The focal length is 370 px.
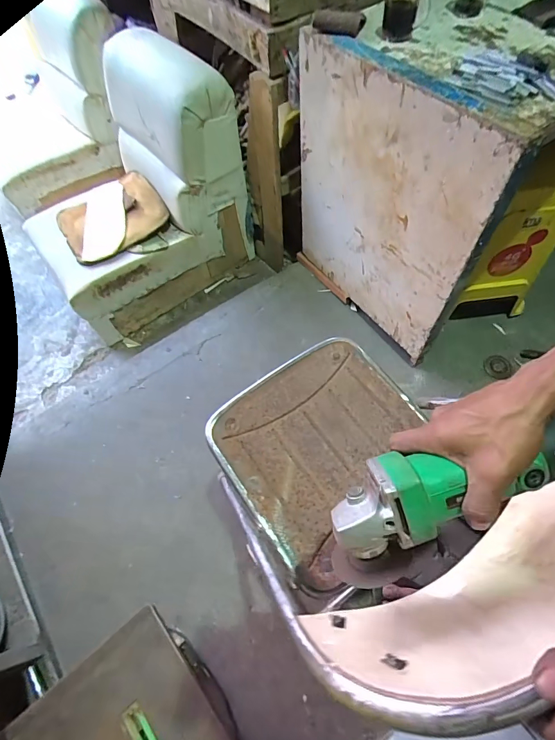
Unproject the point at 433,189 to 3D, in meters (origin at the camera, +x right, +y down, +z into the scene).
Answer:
(0.328, -0.380, 0.777)

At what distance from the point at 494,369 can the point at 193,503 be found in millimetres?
1028

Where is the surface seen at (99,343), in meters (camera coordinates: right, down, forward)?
(-0.690, -0.103, 1.427)

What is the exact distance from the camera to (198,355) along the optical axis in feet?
4.07

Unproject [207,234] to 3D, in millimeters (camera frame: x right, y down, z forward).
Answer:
(-253, -491, 1338)

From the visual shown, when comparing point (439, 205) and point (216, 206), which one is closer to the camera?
point (439, 205)

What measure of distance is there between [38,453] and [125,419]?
10.28 inches

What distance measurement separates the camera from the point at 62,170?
1.50 m

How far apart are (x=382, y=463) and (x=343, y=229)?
924 mm

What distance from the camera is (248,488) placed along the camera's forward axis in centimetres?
64.7

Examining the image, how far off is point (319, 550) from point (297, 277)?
101.4cm

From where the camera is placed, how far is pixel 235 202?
1.30 metres

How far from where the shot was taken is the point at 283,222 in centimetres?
133.8

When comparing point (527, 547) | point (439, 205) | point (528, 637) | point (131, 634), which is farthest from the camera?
point (439, 205)

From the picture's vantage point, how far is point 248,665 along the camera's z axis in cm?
88.2

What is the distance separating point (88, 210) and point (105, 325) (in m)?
0.41

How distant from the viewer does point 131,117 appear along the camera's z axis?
113.5cm

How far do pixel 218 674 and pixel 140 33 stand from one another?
67.05 inches

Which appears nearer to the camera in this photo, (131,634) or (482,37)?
(131,634)

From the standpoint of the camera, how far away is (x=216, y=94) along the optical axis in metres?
1.05

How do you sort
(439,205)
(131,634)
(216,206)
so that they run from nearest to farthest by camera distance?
(131,634)
(439,205)
(216,206)

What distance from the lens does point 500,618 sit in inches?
12.55

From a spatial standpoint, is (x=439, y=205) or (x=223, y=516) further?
(x=223, y=516)
